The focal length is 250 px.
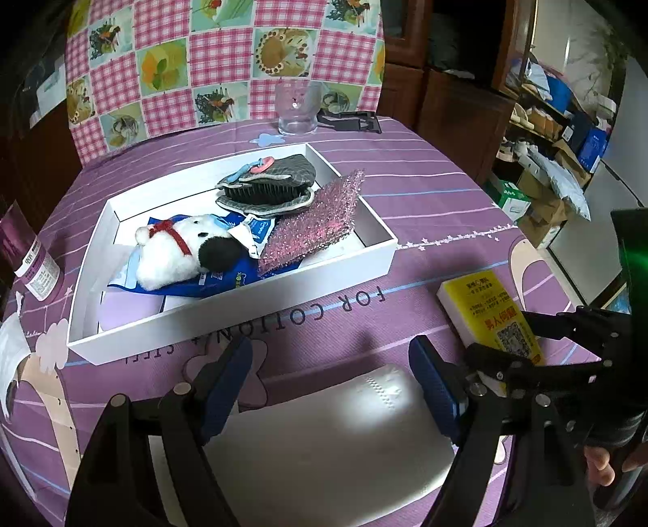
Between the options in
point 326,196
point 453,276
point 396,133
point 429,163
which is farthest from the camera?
point 396,133

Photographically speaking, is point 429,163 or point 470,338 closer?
point 470,338

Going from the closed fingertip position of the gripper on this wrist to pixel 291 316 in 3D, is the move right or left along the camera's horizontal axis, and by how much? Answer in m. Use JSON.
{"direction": "left", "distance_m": 0.027}

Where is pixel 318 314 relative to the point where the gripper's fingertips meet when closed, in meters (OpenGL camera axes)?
(-0.008, 0.004, -0.047)

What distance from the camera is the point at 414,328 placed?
0.570 ft

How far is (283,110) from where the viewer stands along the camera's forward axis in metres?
0.350

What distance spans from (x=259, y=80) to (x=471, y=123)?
59.6 cm

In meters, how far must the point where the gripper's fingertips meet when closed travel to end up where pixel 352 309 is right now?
0.055

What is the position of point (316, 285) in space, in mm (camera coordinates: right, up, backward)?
(-9, -9, -169)

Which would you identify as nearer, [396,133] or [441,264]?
[441,264]

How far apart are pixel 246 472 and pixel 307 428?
3.2 centimetres

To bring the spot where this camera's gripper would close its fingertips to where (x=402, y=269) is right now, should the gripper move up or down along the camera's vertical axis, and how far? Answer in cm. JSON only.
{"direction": "up", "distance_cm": 3.7}

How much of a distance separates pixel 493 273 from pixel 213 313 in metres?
0.222

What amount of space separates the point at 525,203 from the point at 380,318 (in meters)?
1.086

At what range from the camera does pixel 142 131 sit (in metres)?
0.376

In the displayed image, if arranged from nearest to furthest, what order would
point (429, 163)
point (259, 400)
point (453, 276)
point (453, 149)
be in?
point (259, 400)
point (453, 276)
point (429, 163)
point (453, 149)

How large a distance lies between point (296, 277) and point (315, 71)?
47.6 cm

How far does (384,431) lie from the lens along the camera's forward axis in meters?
0.081

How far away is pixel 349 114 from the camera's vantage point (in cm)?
47.2

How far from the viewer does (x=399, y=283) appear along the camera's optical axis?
7.82 inches

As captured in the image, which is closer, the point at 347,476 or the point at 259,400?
the point at 347,476

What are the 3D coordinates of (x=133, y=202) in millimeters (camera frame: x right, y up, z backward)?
(-239, 84, -224)

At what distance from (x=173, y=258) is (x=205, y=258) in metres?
0.023

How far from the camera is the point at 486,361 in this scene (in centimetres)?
12.9

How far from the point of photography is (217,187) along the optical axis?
0.234m

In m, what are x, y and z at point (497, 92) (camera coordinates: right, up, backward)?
(0.505, 0.539, -0.466)

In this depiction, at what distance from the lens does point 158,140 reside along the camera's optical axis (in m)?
0.401
